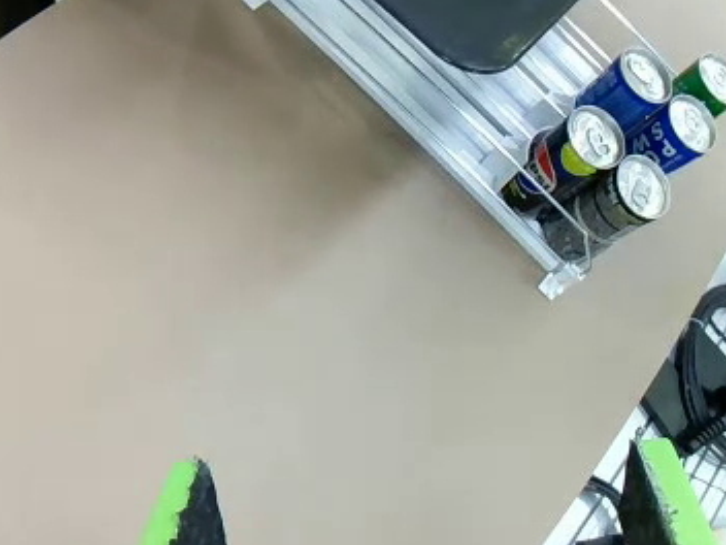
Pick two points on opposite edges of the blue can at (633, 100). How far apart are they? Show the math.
Real span ≈ 4.7 cm
Endpoints: (607, 72), (648, 116)
Span in pixels = √((648 − 607)² + (116 − 72)²) = 60 px
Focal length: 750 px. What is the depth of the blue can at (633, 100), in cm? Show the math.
Distance from the camera = focal length × real span ÷ span in pixels = 750 × 4.7 ÷ 60 = 58.8 cm
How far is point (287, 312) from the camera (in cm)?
55.2
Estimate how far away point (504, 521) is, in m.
0.555
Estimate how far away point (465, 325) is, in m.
0.597
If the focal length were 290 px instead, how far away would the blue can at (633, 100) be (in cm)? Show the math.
Distance from the camera = focal length × real span ÷ span in pixels = 290 × 4.7 ÷ 60 = 22.7 cm
